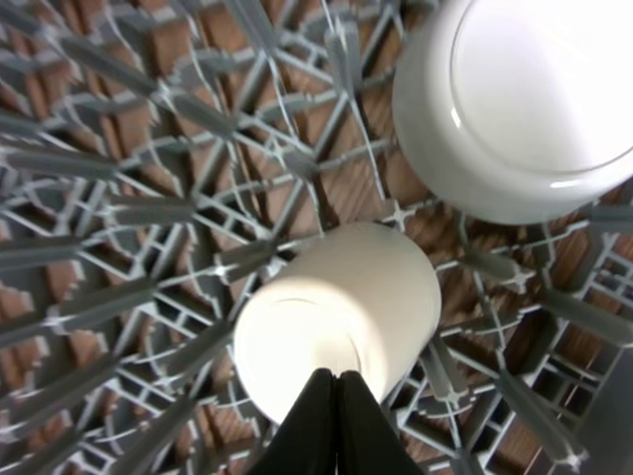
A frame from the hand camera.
Camera distance of the grey rack near (89, 198)?
a. 46 mm b. 261 mm c. 82 mm d. 147 mm
b.
the spot at (351, 368) vs the larger white round dish near (543, 98), which is further away
a. the spot at (351, 368) b. the larger white round dish near (543, 98)
b.
Does the spot at (174, 38) appear deeper in the image than the spot at (141, 215)?
a. Yes b. No
a.
Depth estimate for the spot at (187, 40), please.
a. 256 mm b. 152 mm c. 90 mm
a.
Given 80 mm, is the spot at (522, 280) nearer the camera than that?
a. No b. Yes
a.
camera to the spot at (252, 41) distance pls
a. 245 mm b. 150 mm
a.
Give the depth of the spot at (426, 191) relative to the camera.
a. 149 mm b. 245 mm
b.
